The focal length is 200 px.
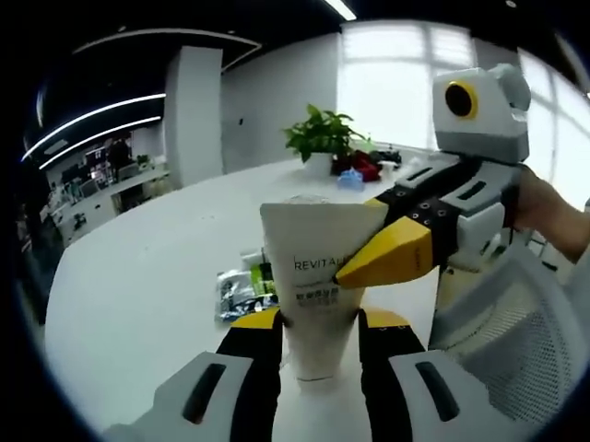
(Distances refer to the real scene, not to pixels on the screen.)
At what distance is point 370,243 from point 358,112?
92.12 inches

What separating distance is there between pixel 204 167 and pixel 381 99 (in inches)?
97.09

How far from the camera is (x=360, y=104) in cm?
188.7

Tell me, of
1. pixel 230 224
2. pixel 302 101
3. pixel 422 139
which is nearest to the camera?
pixel 230 224

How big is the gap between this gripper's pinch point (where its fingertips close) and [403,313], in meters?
0.192

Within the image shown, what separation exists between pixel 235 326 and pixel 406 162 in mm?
1910

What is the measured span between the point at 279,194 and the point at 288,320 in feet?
2.106

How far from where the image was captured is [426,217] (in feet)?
0.277

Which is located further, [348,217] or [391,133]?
[391,133]

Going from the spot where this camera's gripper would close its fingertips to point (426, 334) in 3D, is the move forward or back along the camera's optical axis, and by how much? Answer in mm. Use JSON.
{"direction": "forward", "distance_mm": 78}

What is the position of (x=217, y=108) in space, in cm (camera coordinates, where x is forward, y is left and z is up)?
(214.3, 137.9, 169.5)

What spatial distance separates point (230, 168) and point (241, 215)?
10.126 ft

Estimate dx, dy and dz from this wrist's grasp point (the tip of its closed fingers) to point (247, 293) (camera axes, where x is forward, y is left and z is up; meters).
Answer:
(0.152, 0.100, -0.051)

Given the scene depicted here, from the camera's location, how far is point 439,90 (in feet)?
0.301

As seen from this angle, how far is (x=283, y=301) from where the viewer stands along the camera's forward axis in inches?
3.99

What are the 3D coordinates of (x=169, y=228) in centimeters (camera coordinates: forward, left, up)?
(46.6, 43.2, -0.4)

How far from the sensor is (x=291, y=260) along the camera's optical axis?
0.088 m

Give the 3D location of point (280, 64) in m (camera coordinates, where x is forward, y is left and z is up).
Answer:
(2.020, 0.472, 2.299)

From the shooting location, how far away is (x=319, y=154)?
89.7cm

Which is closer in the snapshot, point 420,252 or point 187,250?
point 420,252

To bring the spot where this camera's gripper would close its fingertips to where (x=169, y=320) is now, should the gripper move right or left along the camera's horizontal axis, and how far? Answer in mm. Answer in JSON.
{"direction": "left", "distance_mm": 216}

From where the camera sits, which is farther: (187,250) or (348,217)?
(187,250)

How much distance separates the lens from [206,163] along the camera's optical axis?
238.3 cm

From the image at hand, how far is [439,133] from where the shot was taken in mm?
118

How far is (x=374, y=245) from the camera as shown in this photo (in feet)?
0.288

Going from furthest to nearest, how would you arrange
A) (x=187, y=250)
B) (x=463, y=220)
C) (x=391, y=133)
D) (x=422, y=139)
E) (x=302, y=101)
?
(x=302, y=101)
(x=391, y=133)
(x=422, y=139)
(x=187, y=250)
(x=463, y=220)

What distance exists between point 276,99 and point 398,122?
1671mm
